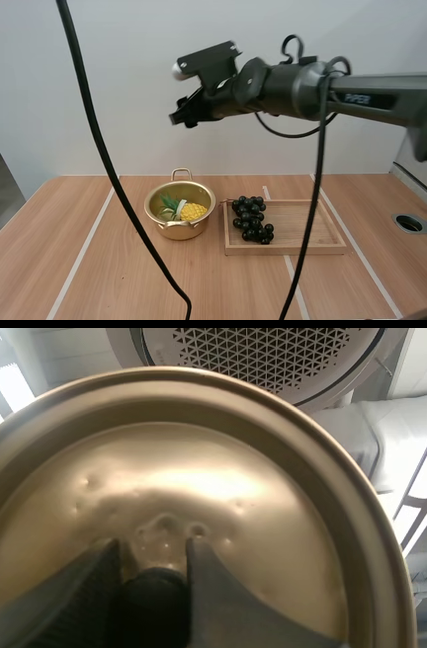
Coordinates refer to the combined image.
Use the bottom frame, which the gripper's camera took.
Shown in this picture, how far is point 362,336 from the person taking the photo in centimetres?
123.5

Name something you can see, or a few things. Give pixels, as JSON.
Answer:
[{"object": "lid", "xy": [167, 467]}]

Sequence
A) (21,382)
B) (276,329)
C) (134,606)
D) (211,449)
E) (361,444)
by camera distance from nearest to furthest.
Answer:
(134,606), (211,449), (276,329), (21,382), (361,444)

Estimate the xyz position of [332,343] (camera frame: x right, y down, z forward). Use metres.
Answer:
(0.388, -0.473, 1.236)

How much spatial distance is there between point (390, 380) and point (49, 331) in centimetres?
185.6

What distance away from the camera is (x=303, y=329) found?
118.0 centimetres

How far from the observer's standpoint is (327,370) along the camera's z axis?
1.319 meters

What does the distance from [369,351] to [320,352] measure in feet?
0.614

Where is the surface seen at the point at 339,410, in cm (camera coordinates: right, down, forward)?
(68.3, -42.4, 209.6)

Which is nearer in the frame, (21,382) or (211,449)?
(211,449)

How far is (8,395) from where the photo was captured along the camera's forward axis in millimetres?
1397

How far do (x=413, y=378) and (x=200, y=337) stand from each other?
1381mm

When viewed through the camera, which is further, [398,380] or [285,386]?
[398,380]

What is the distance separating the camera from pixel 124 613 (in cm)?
12.0

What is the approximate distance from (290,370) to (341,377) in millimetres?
195

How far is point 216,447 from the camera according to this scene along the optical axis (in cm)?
15.3

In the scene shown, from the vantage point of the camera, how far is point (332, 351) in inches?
49.65

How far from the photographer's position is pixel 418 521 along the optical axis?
7.005 ft
